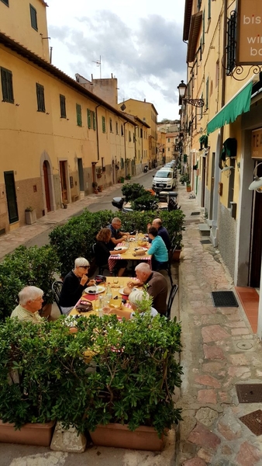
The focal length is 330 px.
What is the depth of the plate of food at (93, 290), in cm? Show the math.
Edges: (84, 290), (105, 288)
Real size ~ 30.6 cm
Size in pixels = sqrt((105 - 84)**2 + (290 - 288)**2) = 21 px
Depth = focal length * real size / size in pixels = 330 * 30.6 / 21 = 480.9 cm
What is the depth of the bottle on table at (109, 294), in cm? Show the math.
Edges: (107, 284), (110, 301)
Real size ~ 23.9 cm
Size in pixels = sqrt((110 - 107)**2 + (301 - 284)**2) = 17 px
Depth = focal length * real size / size in pixels = 330 * 23.9 / 17 = 463.9 cm
